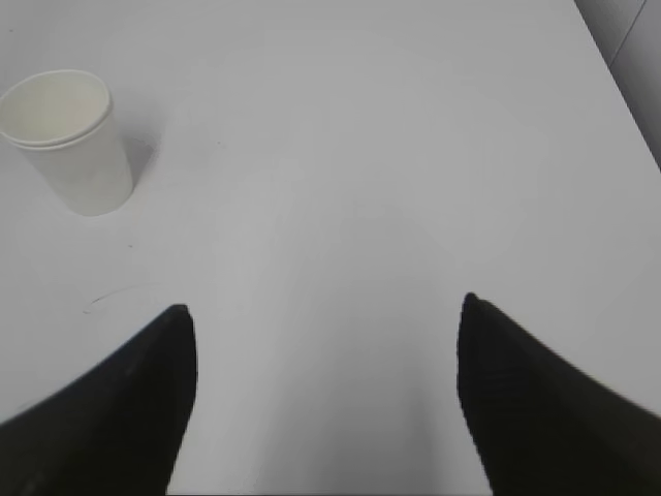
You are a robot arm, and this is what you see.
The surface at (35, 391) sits 0.316 m from the camera.
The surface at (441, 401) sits 0.319 m from the camera.
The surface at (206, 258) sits 0.376 m from the camera.
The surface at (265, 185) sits 0.421 m from the camera.
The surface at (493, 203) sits 0.416 m from the camera.
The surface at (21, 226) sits 0.389 m from the camera.
